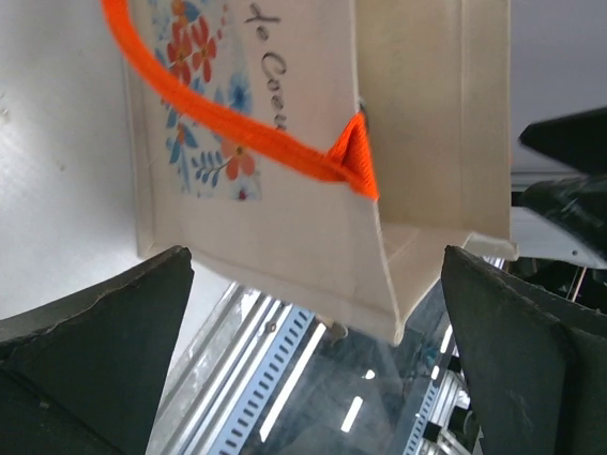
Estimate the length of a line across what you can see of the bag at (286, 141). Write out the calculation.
True size ≈ 28.6 cm
Edge pixels: (134, 141), (507, 141)
Apparent size = 507 − 134 = 373 px
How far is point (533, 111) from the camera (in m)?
0.596
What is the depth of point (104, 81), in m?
0.327
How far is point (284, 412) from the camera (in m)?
0.481
